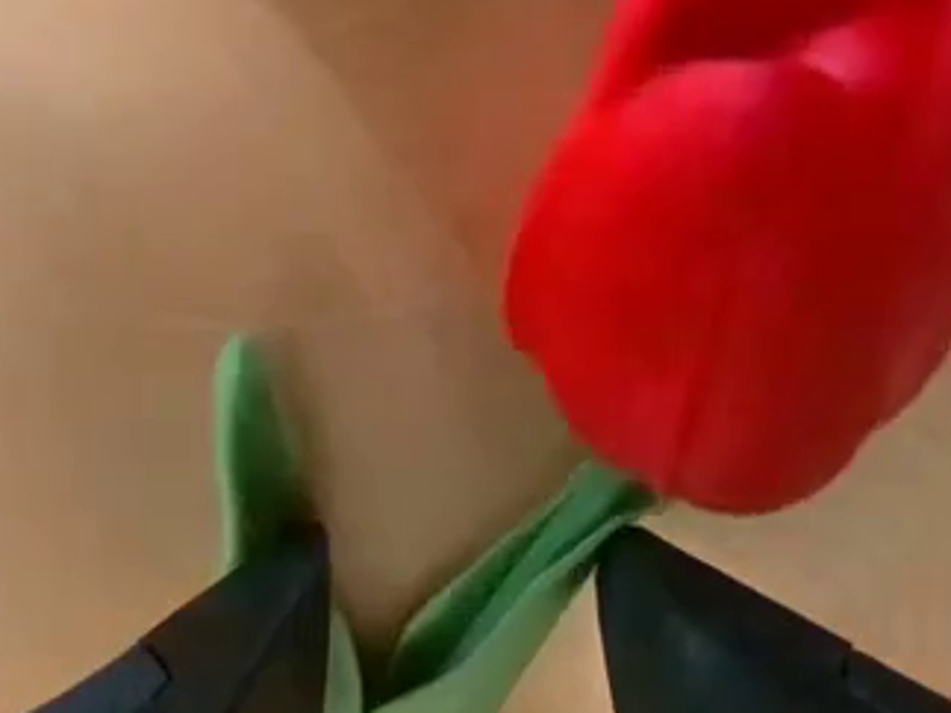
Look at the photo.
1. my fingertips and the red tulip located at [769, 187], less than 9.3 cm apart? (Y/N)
Y
